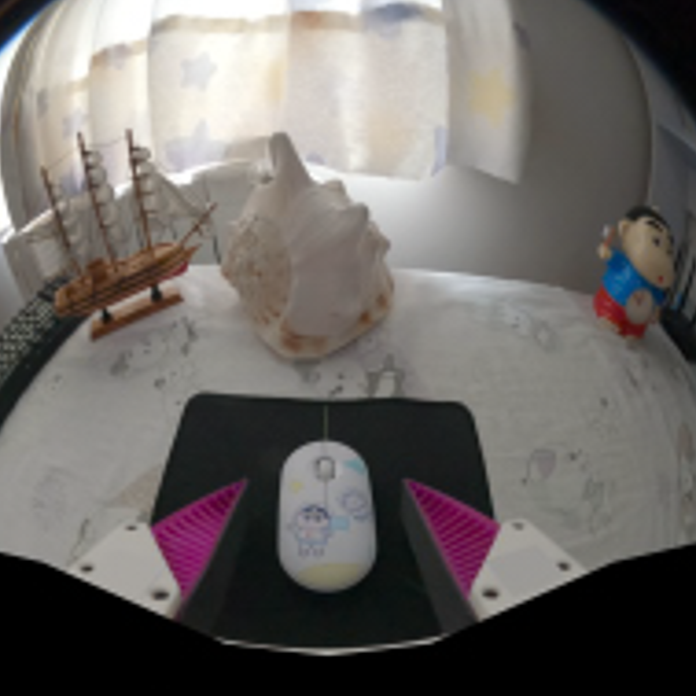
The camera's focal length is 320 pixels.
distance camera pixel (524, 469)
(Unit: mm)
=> 227mm.
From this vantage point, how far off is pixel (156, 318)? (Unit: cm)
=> 33.6cm.
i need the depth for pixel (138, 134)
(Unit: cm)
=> 39.5cm.
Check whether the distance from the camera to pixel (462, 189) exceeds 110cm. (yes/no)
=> No.
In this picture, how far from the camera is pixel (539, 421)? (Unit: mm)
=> 264mm.
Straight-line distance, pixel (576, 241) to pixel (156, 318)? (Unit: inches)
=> 34.7in.
